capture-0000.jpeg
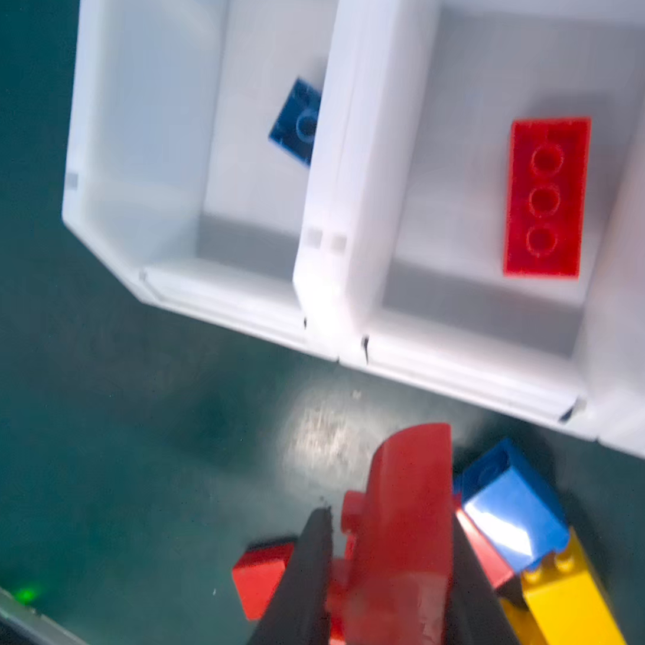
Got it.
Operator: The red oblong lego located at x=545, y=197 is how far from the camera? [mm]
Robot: about 176 millimeters
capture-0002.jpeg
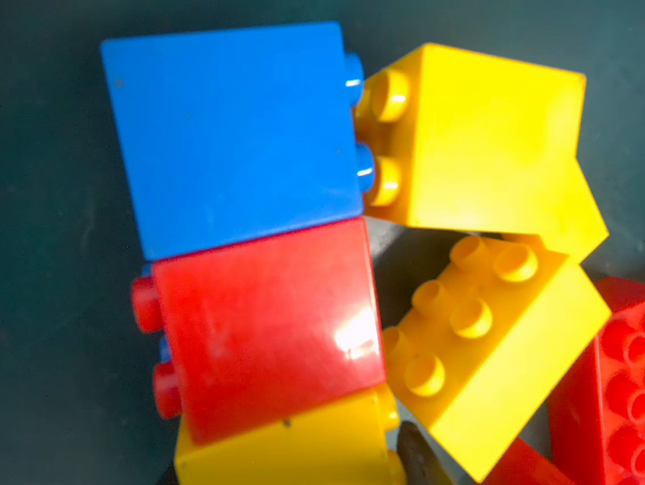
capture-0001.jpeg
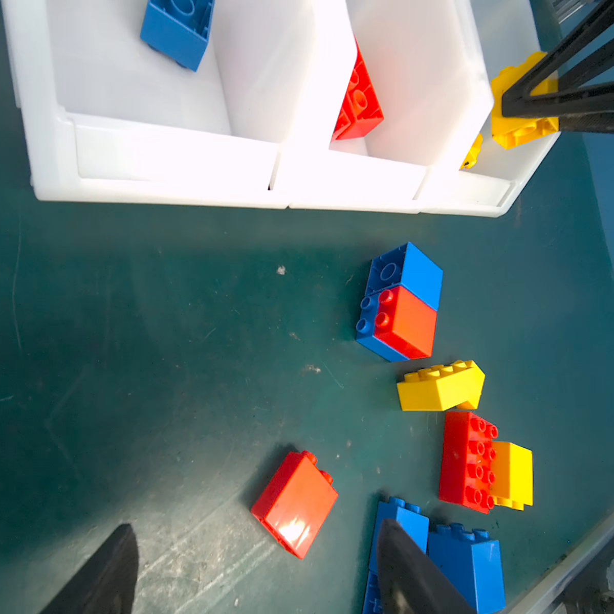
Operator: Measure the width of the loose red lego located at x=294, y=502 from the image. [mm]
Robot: about 36 millimeters
